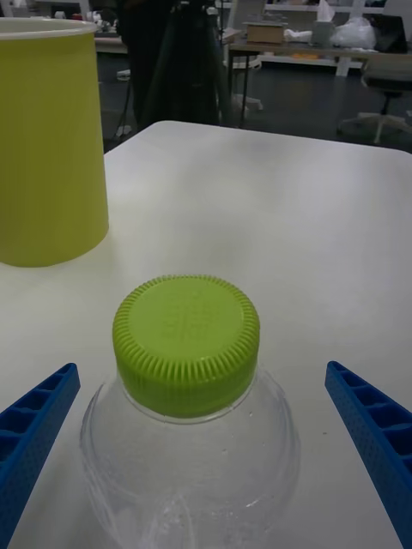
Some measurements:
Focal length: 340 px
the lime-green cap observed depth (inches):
2.6
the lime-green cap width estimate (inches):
1.1
